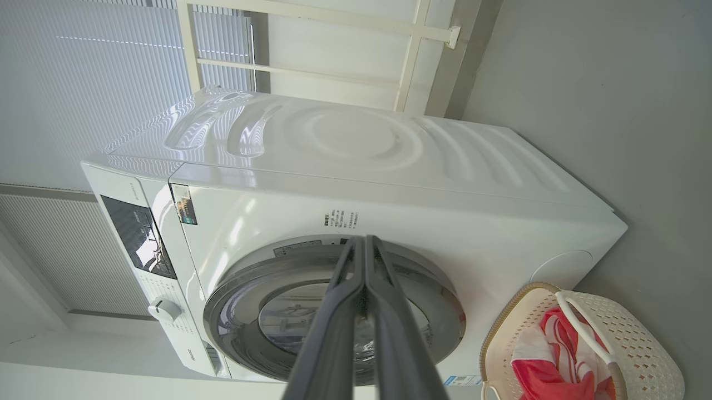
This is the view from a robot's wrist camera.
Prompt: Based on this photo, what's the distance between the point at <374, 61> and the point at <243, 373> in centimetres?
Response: Roughly 124.4 centimetres in a straight line.

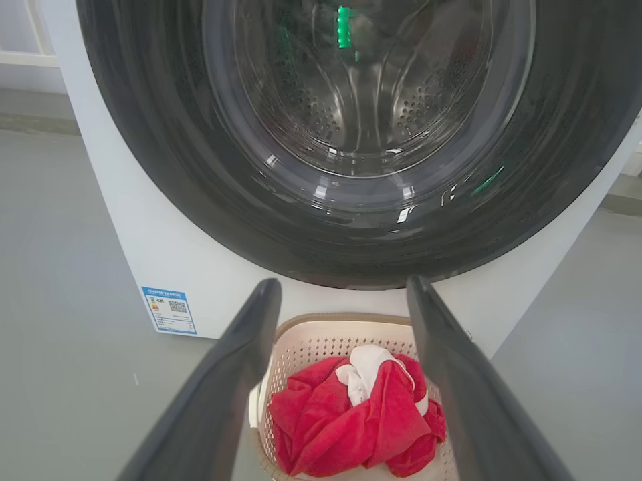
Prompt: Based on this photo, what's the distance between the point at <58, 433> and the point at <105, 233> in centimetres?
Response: Roughly 44.1 centimetres in a straight line.

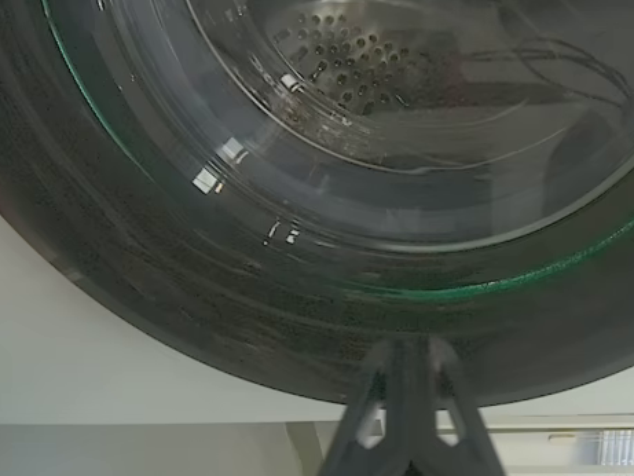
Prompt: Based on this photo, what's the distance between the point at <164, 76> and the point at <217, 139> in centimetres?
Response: Roughly 4.4 centimetres in a straight line.

